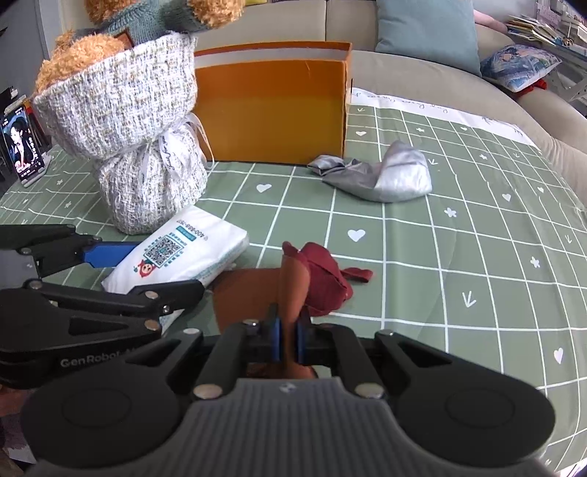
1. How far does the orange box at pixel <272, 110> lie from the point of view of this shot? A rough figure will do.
About 24 centimeters.
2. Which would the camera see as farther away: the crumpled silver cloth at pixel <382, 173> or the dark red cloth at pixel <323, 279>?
The crumpled silver cloth.
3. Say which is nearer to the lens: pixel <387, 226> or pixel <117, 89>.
Pixel <117, 89>.
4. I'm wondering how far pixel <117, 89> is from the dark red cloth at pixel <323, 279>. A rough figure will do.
About 18 centimeters.
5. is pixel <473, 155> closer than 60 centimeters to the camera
Yep.
